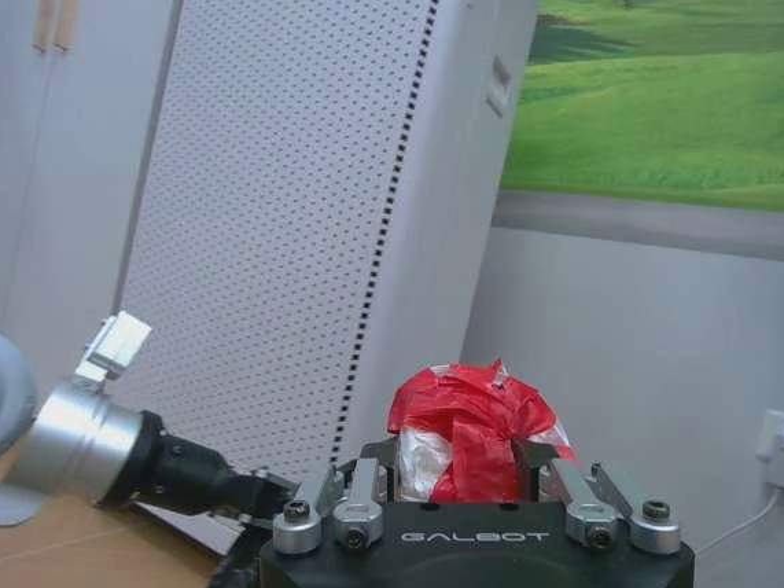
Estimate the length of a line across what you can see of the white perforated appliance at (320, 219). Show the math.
Real span ~ 60.0 cm
Edge pixels: (143, 182), (481, 253)
Span in pixels = sqrt((481 - 143)**2 + (253 - 182)**2) = 345 px
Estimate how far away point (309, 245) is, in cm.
74.5
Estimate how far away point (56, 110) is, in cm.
114.4
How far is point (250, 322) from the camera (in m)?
0.788
